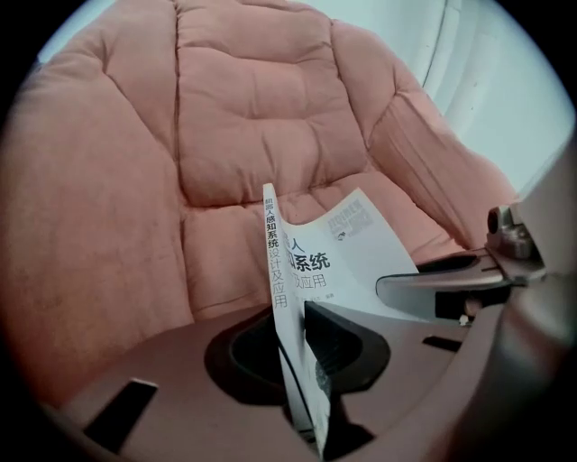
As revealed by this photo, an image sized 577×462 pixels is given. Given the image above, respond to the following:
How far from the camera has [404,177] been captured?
7.67 inches

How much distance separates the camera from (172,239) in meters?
0.09

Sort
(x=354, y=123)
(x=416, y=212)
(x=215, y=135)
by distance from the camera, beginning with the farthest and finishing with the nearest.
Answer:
(x=354, y=123) > (x=416, y=212) > (x=215, y=135)

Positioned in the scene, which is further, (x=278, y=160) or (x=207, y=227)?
(x=278, y=160)

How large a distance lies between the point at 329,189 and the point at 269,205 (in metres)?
0.16

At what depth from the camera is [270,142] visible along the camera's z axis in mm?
187

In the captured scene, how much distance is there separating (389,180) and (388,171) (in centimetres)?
2.1

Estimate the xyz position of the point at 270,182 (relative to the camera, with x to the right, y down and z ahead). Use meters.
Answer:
(-0.031, -0.075, 0.199)

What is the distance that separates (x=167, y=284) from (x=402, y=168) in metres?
0.35

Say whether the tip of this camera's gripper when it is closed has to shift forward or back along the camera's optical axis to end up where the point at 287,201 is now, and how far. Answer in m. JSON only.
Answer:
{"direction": "forward", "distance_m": 0.105}

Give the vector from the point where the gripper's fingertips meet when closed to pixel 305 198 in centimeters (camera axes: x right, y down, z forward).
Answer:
(1.8, -10.9, 11.9)

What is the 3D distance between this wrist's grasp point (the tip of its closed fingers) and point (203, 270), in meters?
0.09

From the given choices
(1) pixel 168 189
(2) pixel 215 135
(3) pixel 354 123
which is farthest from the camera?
(3) pixel 354 123

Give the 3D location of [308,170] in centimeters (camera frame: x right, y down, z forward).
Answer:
(3.2, -10.7, 22.4)

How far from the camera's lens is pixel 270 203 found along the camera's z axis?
0.12 m

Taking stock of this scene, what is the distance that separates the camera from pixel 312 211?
215 millimetres

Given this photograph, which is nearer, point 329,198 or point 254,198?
point 254,198

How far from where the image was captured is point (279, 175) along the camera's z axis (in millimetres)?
202

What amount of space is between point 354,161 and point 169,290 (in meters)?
0.32

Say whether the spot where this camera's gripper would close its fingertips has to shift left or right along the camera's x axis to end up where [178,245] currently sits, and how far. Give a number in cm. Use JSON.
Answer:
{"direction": "left", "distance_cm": 10.8}

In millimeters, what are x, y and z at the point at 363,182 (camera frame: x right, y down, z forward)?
(136, -90, 226)

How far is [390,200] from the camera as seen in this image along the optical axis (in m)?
0.20

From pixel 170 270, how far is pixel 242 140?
17.7 cm

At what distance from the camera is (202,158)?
136 mm

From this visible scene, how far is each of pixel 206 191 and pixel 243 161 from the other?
64 mm

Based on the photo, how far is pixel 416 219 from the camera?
18.0 cm

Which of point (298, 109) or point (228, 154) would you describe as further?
point (298, 109)
